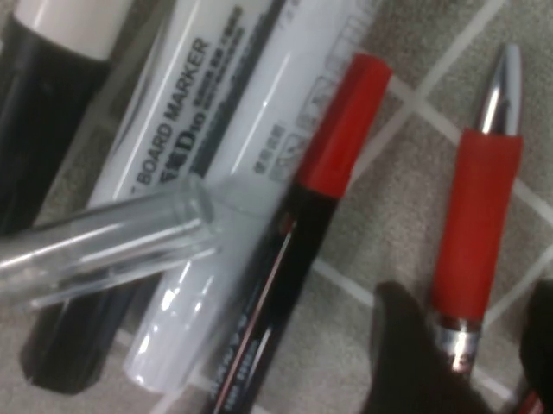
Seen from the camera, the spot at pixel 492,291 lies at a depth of 125 mm.
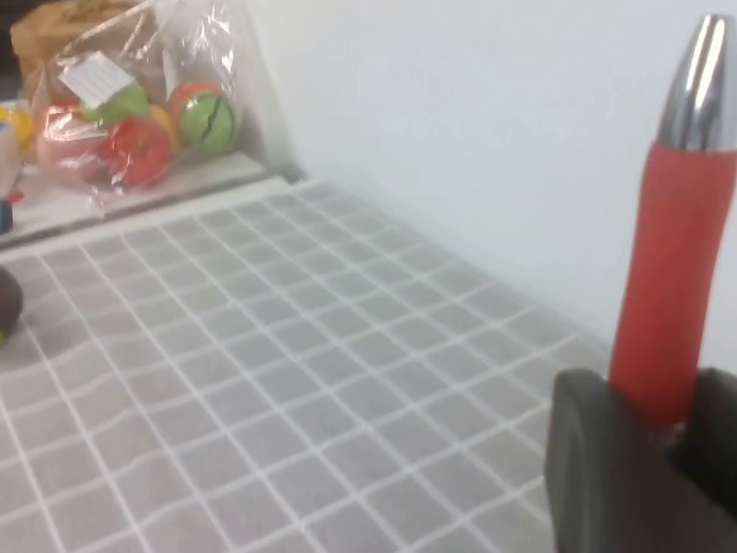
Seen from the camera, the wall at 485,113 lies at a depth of 559 mm.
